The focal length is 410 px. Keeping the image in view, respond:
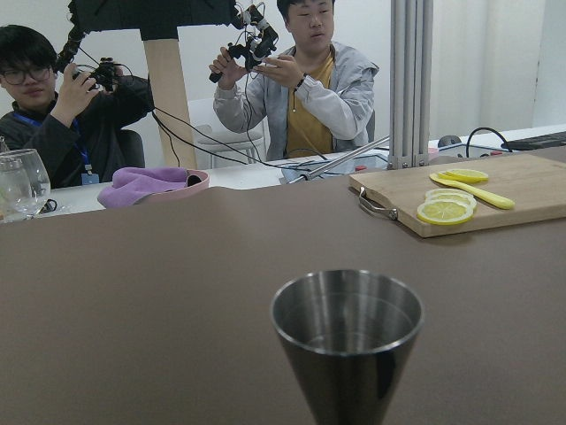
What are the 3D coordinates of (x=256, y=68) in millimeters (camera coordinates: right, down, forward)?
(-84, -448, 1263)

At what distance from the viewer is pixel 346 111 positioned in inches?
52.69

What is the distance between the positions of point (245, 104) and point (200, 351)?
1293 mm

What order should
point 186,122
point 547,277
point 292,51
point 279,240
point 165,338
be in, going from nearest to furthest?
point 165,338, point 547,277, point 279,240, point 186,122, point 292,51

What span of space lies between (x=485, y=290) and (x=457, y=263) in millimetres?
52

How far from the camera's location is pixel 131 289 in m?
0.392

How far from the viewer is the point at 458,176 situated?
1.892 ft

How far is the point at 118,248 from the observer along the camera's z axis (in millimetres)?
492

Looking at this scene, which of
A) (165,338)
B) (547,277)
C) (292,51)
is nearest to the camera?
(165,338)

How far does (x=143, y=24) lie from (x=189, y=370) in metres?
1.092

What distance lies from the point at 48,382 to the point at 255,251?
0.230 meters

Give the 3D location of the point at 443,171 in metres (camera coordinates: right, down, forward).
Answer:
(0.239, -0.065, 0.615)

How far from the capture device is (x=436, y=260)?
40.2 centimetres

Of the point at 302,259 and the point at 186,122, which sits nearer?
the point at 302,259

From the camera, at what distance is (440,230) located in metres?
0.449

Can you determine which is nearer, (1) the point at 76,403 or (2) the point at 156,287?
(1) the point at 76,403

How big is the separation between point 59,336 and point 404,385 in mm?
265

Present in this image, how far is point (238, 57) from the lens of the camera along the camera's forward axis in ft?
4.162

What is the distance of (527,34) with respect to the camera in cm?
220.1

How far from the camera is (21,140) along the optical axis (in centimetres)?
128.9

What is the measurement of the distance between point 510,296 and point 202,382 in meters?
0.250

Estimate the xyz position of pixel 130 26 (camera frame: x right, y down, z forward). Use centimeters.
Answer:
(-41.4, -51.0, 111.1)
